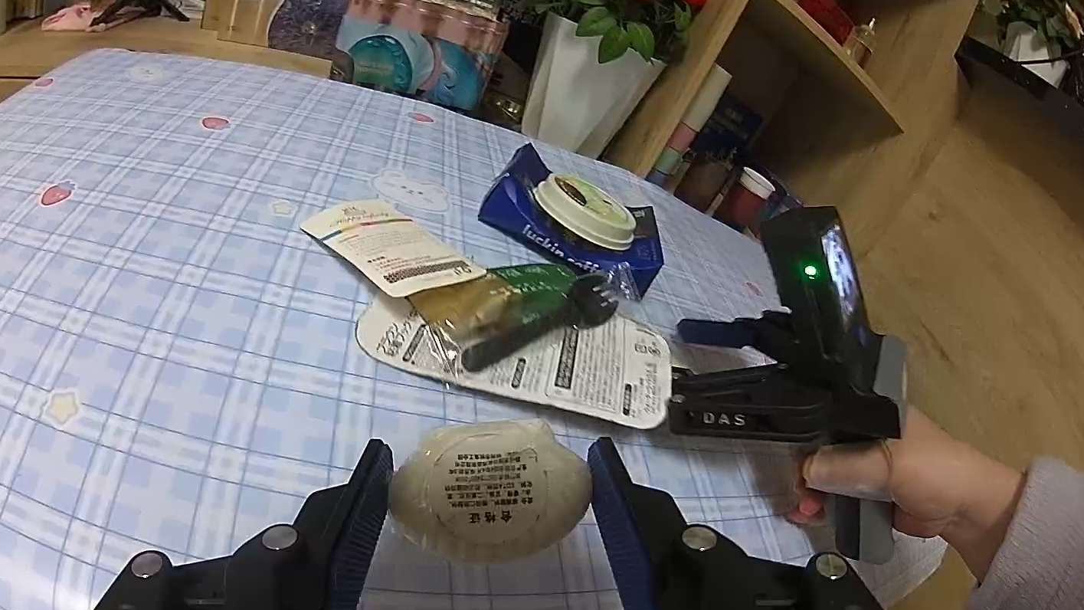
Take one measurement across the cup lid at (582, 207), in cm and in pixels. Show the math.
Actual size ≈ 8.4 cm
Edge pixels: (542, 183), (633, 238)
Size in the image = √((633 − 542)² + (238 − 183)²) = 106 px
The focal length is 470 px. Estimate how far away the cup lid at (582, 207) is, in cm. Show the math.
Distance = focal length × actual size / size in the image = 470 × 8.4 / 106 = 37.2 cm
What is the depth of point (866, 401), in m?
0.168
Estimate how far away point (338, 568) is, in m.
0.073
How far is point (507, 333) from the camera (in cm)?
24.2
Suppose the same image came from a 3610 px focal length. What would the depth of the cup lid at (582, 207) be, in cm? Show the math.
Distance = focal length × actual size / size in the image = 3610 × 8.4 / 106 = 286.1 cm
